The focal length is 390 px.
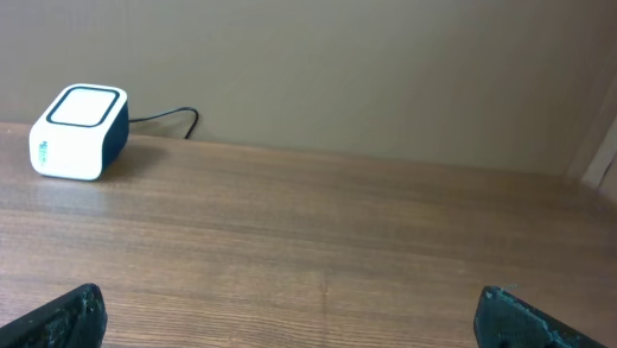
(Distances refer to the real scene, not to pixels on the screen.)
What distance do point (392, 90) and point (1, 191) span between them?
53.9 centimetres

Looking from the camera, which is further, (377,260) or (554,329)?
(377,260)

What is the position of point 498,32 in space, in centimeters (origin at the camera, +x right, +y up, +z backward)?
(28.2, 21.0, -57.5)

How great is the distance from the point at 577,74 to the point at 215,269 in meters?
0.613

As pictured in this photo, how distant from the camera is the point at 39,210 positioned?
1.324 ft

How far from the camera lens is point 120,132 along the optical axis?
1.666 feet

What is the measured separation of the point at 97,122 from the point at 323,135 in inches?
13.15

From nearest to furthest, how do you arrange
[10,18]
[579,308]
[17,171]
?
[579,308], [17,171], [10,18]

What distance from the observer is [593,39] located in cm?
58.6

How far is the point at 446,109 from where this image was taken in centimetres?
62.6

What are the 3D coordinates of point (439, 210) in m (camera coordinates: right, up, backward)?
(0.176, -0.049, -0.530)

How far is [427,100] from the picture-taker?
617 millimetres

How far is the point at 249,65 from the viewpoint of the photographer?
22.77 inches

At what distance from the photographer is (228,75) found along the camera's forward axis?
0.583 metres

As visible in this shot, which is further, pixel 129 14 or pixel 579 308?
pixel 129 14

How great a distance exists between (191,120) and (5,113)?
11.86 inches

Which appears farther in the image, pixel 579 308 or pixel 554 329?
pixel 579 308

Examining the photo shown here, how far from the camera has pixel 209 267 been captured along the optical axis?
367mm

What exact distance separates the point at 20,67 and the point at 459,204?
26.97 inches

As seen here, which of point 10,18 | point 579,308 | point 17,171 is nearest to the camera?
point 579,308

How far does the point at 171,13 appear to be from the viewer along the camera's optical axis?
539 millimetres

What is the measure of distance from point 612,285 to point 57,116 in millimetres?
678

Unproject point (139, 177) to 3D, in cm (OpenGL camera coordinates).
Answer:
(-22.3, -0.5, -49.6)
